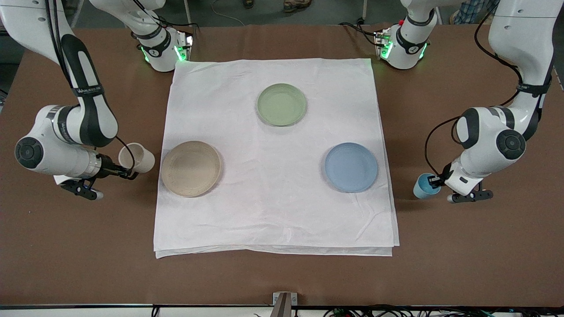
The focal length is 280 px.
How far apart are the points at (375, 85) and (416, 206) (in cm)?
54.2
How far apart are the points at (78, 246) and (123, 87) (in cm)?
68.0
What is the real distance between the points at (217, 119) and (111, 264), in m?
0.668
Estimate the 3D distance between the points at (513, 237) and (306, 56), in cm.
107.4
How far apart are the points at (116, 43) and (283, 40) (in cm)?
80.1
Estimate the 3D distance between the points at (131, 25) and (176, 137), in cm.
44.1
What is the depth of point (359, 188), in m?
1.079
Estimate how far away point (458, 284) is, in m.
0.967
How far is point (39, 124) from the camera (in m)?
0.669
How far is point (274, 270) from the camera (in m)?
0.994
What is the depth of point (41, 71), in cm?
129.9
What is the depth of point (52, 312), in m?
0.967
